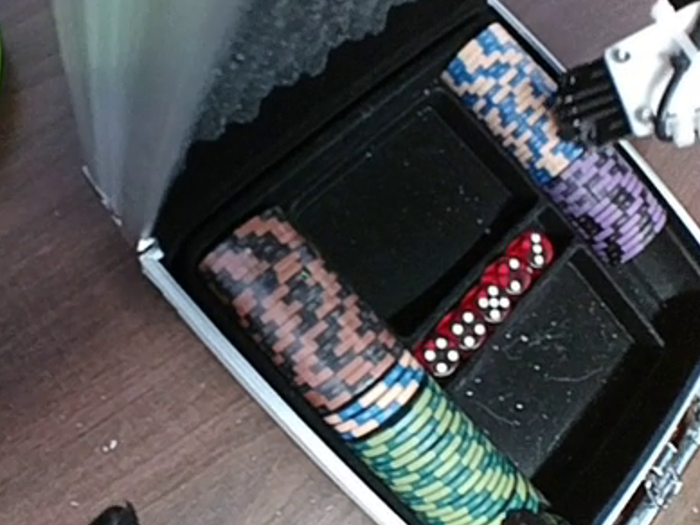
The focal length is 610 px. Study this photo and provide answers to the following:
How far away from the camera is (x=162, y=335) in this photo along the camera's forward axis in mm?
229

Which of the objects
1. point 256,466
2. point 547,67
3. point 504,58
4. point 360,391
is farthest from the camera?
point 547,67

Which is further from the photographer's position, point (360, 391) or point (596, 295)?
point (596, 295)

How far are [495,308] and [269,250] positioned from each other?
0.323 feet

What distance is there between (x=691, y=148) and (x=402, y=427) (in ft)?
0.855

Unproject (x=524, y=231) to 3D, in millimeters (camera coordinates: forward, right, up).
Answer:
(261, 77, 13)

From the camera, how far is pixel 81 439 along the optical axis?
0.211m

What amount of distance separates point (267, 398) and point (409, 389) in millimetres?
50

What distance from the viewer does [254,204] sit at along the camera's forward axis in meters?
0.217

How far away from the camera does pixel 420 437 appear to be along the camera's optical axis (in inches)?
8.04

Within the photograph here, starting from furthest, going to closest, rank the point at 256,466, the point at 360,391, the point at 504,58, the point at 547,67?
the point at 547,67, the point at 504,58, the point at 256,466, the point at 360,391

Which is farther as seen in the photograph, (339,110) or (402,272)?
(402,272)

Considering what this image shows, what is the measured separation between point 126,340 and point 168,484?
0.059 metres

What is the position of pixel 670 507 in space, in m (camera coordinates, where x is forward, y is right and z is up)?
(0.267, 0.166, -0.128)

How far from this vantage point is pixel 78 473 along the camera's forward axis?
0.208m

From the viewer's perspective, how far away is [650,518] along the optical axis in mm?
251

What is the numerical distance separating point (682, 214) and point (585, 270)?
0.059 metres

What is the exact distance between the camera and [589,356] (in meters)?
0.269

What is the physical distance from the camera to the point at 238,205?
8.48 inches

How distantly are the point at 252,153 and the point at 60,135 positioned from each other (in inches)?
3.76

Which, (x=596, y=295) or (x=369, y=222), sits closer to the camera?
(x=369, y=222)

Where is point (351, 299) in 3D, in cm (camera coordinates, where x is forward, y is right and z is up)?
(21.3, 0.1, -1.3)

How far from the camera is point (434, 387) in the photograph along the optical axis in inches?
8.47
